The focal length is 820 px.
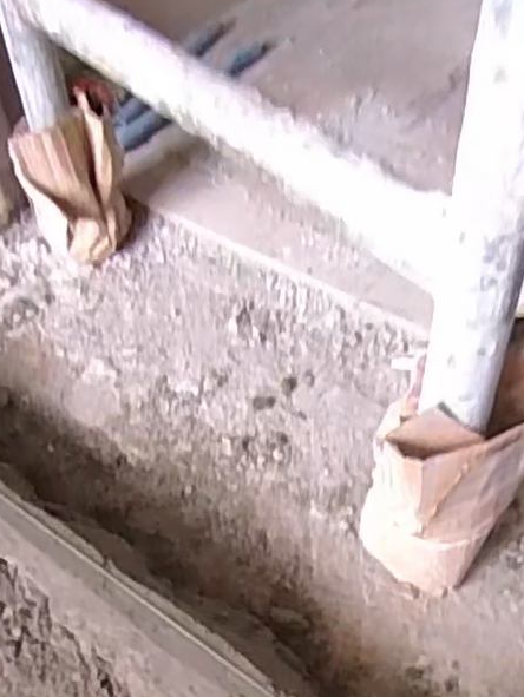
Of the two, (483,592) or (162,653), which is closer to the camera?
(162,653)

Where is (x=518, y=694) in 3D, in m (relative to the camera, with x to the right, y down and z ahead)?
(0.203, 0.273, 0.632)

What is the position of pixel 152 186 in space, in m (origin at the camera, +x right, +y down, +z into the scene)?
(-0.143, -0.210, 1.104)

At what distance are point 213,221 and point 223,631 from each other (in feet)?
1.867

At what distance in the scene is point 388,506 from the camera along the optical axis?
66.8cm

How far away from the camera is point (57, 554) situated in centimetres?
67.9

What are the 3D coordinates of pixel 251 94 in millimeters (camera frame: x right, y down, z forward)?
(-7, -180, 611)

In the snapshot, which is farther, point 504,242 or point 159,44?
point 159,44

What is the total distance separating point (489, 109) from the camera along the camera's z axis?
41.2cm

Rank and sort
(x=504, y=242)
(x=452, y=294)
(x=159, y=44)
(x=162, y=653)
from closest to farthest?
1. (x=504, y=242)
2. (x=452, y=294)
3. (x=162, y=653)
4. (x=159, y=44)

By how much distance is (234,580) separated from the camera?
2.347 feet

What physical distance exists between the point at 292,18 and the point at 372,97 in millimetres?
273

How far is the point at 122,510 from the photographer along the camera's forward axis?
2.558 ft

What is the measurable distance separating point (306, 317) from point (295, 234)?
0.118m

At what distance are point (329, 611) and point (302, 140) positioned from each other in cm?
38.6

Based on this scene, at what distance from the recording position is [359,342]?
912 millimetres

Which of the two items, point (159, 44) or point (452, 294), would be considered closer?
point (452, 294)

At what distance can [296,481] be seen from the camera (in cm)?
78.8

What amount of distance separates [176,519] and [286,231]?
399 mm

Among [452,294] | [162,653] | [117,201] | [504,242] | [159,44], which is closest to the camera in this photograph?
[504,242]

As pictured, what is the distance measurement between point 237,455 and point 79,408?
0.186 metres

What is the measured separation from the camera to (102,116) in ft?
3.094

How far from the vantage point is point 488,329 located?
501mm
